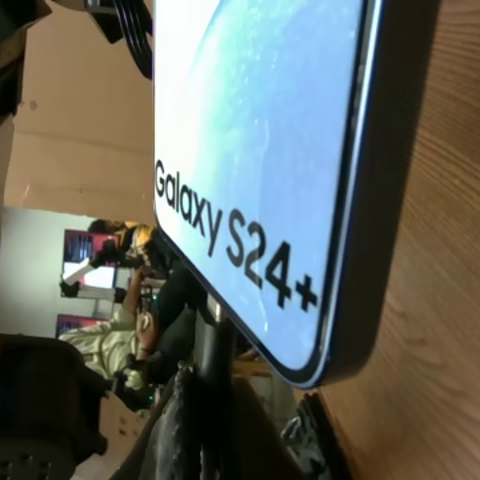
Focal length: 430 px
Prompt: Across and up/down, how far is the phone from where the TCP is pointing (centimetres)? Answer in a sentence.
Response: The gripper is lined up with the phone once it moves 0.8 cm right and 6.7 cm up.

